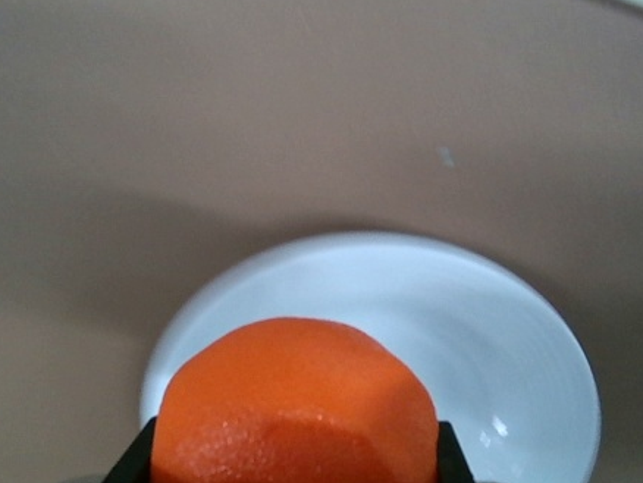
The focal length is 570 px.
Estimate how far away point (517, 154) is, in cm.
25.4
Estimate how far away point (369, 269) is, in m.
0.256
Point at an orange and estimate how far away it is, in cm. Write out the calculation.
Position in the image: (294, 447)
Opposite edges: (151, 456), (435, 456)
Size in pixels = 435 - 151 = 284 px
Actual size ≈ 6.3 cm
Depth = focal length × actual size / size in pixels = 570 × 6.3 / 284 = 12.6 cm
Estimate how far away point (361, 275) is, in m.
0.257
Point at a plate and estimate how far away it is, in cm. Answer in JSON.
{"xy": [502, 367], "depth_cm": 27.9}
